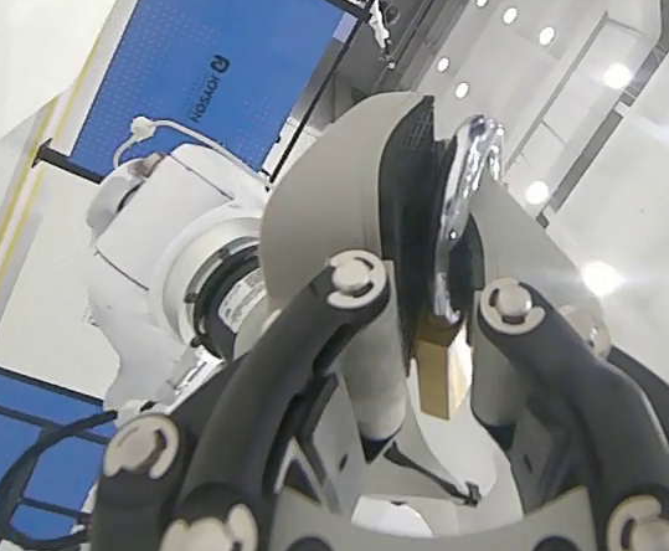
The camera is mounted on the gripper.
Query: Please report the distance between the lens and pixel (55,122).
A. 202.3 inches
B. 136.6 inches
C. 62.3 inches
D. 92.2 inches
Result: B
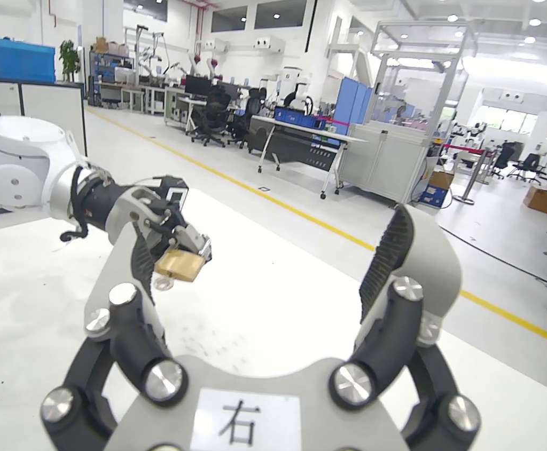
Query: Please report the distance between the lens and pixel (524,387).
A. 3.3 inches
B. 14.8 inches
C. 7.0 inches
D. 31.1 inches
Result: B
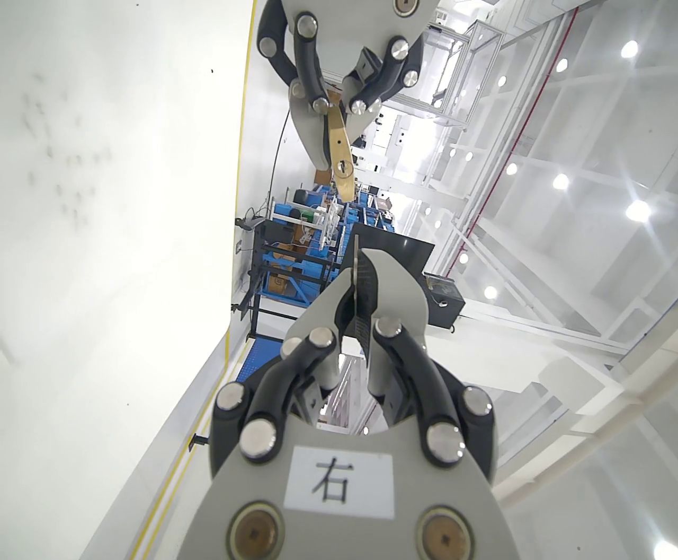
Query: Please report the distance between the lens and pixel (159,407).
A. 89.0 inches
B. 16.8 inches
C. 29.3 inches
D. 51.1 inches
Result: B
